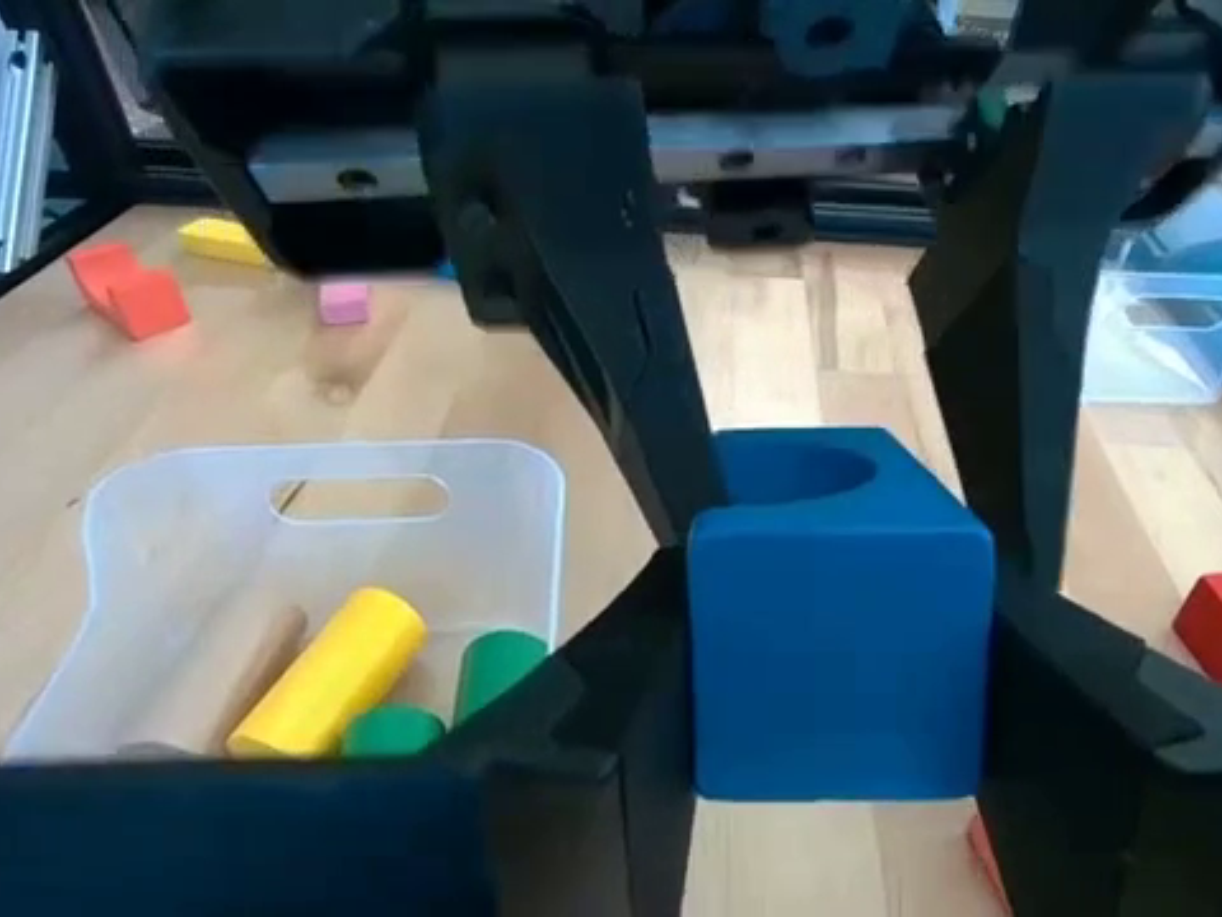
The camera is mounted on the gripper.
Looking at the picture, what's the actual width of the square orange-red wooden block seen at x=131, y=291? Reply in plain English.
Around 1.7 inches, I'd say.

